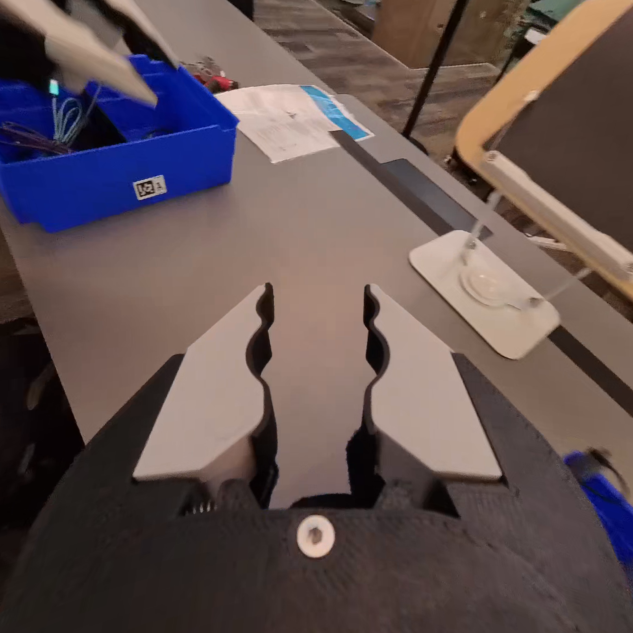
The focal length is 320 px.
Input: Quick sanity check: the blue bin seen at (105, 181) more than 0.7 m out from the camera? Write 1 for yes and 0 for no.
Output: 0
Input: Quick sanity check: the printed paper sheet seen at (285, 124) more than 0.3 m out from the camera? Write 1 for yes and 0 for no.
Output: 1
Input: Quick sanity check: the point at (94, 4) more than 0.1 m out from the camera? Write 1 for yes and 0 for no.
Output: 1
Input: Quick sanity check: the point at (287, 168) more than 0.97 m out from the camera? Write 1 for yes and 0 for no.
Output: 0
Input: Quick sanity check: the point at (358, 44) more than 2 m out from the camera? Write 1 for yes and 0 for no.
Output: 1
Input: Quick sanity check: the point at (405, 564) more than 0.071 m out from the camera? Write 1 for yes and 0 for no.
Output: 0
